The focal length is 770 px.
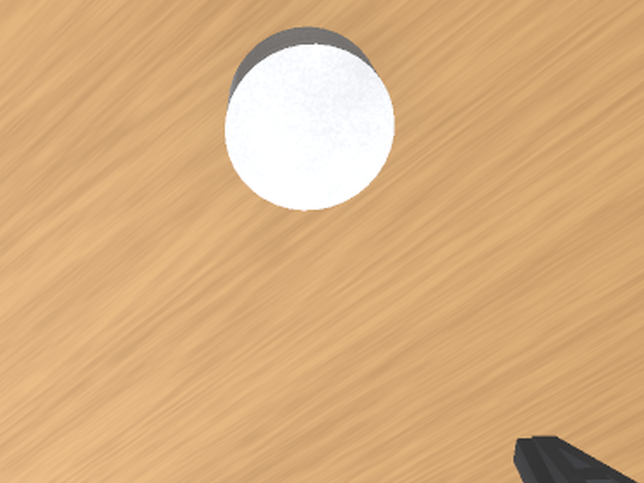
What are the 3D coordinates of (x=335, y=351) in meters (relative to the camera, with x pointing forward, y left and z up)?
(0.220, -0.004, -0.032)

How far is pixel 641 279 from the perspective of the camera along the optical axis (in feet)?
0.712

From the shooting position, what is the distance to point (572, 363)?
227 millimetres

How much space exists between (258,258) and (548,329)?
84 mm

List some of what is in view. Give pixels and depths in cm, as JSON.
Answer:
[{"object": "cylinder", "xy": [308, 119], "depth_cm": 16.9}]

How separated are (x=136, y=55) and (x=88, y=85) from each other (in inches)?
0.55

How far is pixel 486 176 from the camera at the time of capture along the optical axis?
20.1 centimetres

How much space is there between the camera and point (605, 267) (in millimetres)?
215

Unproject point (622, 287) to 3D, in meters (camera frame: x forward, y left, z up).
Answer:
(0.218, -0.081, -0.013)

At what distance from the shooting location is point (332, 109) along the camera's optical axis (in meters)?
0.169

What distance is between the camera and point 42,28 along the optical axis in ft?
0.580

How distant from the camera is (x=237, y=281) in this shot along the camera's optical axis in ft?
0.682

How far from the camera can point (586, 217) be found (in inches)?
8.19
